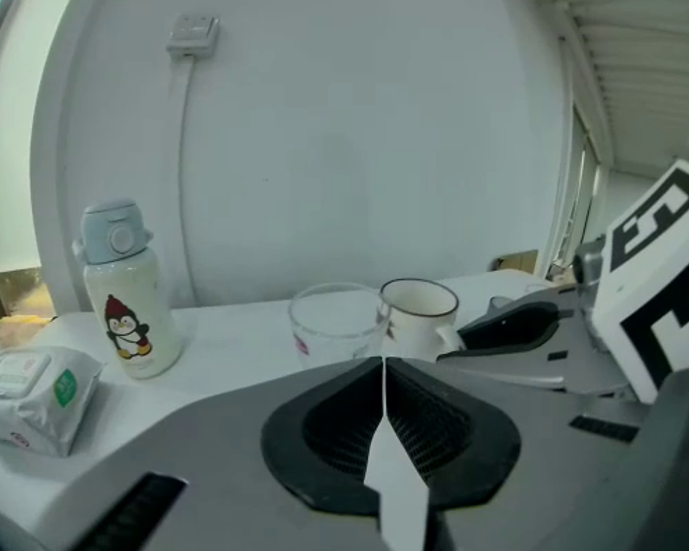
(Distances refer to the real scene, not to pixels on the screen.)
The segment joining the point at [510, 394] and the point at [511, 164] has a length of nine hundred sixty-four millimetres.
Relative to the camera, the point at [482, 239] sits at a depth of six hundred eighty-six millimetres.
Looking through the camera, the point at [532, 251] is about nine hundred seventeen millimetres away.
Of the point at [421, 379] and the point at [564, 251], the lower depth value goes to the point at [421, 379].
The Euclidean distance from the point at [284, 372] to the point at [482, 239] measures seven hundred ninety-two millimetres.
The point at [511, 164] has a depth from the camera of six hundred sixteen millimetres.
